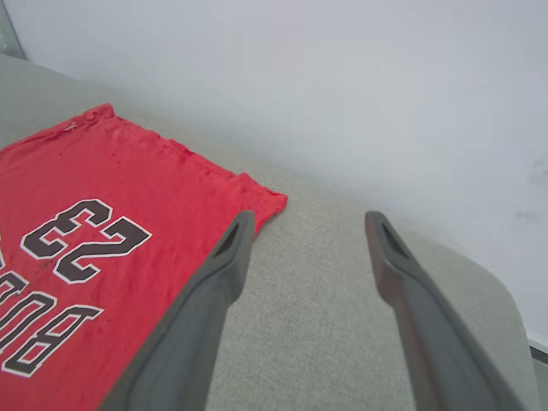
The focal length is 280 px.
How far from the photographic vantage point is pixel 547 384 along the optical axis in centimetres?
61.9

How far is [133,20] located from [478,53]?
676 mm

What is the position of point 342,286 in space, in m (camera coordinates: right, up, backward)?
(0.078, -0.094, -0.313)

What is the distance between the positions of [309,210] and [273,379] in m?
0.217

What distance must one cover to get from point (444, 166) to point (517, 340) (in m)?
0.298

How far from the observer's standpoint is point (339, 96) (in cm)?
49.8

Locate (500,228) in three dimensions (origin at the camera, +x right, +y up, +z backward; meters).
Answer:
(0.446, -0.046, -0.494)

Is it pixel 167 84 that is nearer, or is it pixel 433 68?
pixel 433 68

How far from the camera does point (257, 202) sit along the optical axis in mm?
380

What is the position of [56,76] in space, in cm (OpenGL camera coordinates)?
(-41.0, 24.4, -54.7)

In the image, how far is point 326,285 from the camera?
31.0 cm

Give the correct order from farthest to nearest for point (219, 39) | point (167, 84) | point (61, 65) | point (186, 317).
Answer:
point (61, 65), point (167, 84), point (219, 39), point (186, 317)

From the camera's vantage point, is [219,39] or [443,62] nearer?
[443,62]

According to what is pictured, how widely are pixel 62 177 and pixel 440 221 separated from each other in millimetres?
638

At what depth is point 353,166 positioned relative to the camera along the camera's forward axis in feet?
1.873

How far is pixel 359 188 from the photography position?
0.595m

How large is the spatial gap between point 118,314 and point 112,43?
686 millimetres

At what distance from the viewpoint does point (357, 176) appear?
0.580 m

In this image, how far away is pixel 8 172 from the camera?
0.348m

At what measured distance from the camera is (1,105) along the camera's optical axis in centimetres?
44.5

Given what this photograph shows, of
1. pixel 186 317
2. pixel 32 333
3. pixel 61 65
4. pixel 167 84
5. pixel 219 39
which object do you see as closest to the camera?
pixel 186 317

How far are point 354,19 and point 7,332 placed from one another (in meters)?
0.556

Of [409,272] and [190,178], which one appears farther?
[190,178]
